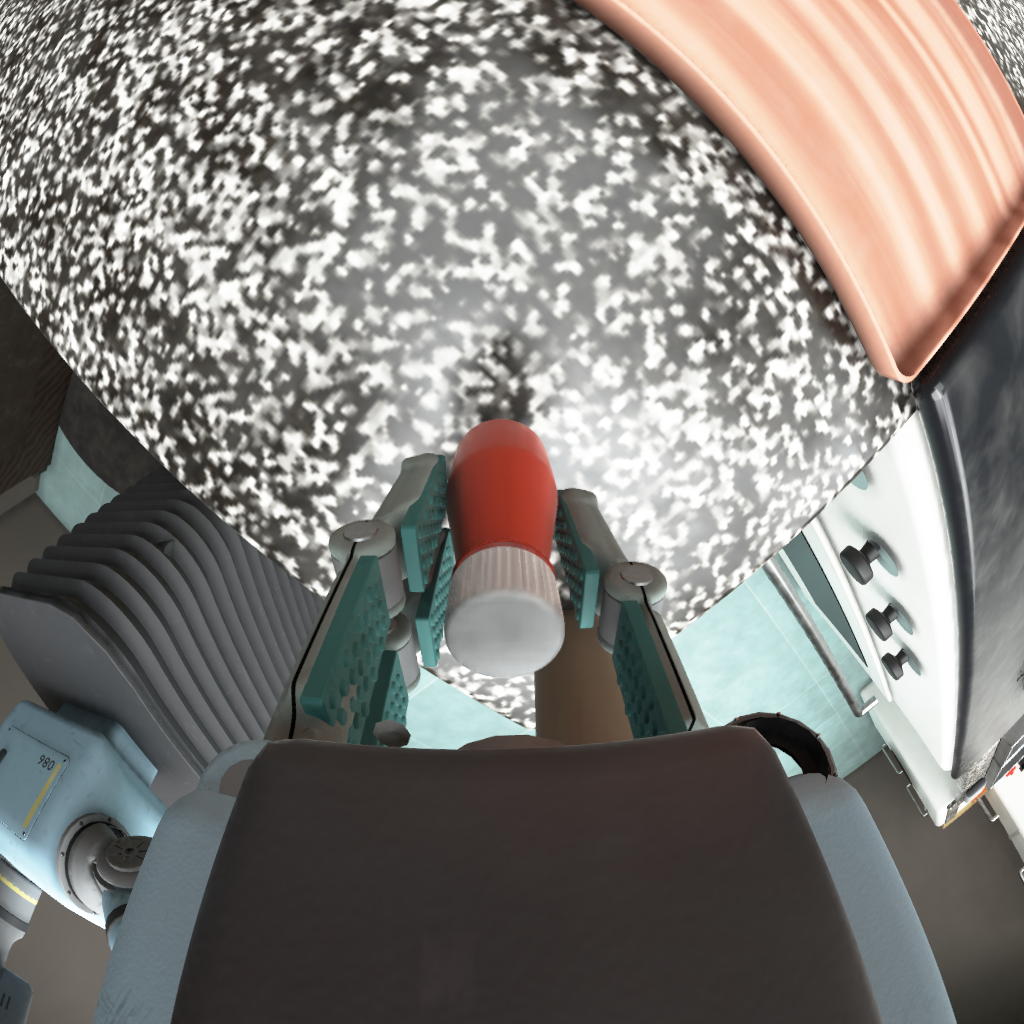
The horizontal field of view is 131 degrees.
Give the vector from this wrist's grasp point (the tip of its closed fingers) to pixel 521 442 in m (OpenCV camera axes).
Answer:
(0.006, -0.031, 0.009)

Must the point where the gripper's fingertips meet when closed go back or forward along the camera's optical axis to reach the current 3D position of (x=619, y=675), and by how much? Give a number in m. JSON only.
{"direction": "back", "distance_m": 0.042}

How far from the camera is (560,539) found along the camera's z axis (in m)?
0.134

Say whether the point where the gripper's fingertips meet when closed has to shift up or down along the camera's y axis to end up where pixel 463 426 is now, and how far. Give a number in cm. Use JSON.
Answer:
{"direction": "up", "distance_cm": 5.0}

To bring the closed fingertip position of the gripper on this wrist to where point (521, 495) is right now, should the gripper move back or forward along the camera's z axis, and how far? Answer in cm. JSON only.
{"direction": "back", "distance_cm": 1.8}

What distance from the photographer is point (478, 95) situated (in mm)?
138

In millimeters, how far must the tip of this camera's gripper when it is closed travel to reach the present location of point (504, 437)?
34

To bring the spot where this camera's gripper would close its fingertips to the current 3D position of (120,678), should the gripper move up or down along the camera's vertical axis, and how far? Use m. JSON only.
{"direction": "down", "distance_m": 0.162}

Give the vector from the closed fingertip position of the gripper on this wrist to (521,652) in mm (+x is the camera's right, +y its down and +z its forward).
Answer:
(5, 19, -46)

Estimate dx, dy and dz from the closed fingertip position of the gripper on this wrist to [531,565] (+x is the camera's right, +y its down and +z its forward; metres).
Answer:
(0.007, 0.002, -0.043)

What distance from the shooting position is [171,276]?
0.537 feet

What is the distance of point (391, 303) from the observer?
0.597 ft

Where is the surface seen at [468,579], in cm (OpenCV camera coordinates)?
(-0.8, 1.3, 8.6)

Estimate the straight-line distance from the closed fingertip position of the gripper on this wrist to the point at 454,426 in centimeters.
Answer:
9.5

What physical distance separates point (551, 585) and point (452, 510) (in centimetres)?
4.4

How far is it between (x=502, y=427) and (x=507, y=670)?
89 mm

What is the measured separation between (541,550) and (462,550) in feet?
0.060

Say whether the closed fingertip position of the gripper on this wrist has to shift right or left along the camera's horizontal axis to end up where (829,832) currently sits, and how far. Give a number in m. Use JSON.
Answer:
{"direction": "right", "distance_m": 0.035}

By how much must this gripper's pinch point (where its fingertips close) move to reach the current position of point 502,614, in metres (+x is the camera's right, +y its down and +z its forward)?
(0.001, 0.010, -0.051)

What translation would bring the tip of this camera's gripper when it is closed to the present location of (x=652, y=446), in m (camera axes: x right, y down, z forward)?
(0.073, -0.042, 0.083)
